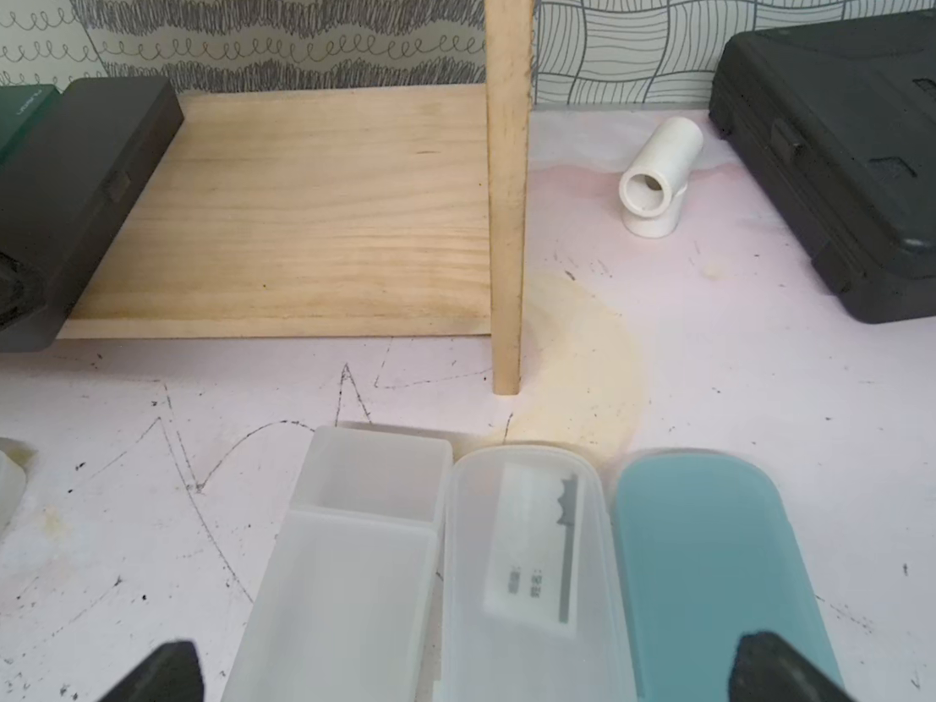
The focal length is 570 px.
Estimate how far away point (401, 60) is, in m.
0.517
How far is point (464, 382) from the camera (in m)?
0.330
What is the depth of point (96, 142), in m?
0.331
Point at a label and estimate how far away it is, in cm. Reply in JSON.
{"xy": [539, 499], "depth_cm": 26.6}
